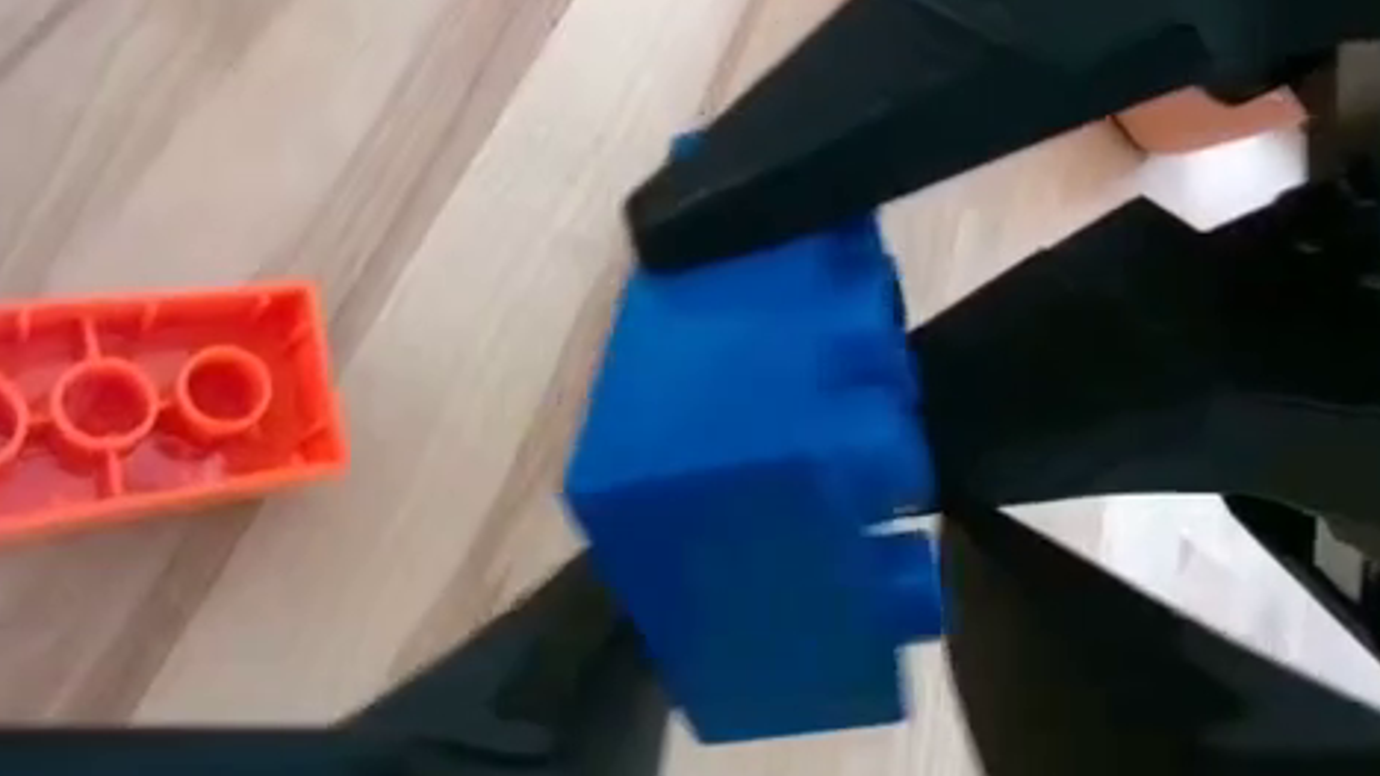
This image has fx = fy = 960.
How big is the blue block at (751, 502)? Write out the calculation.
True size ≈ 4.3 cm
Endpoints: (711, 268), (791, 733)
Size in pixels = sqrt((791 - 711)^2 + (733 - 268)^2) = 472 px
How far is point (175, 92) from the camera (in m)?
0.174
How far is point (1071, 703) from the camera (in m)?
0.072
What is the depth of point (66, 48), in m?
0.165
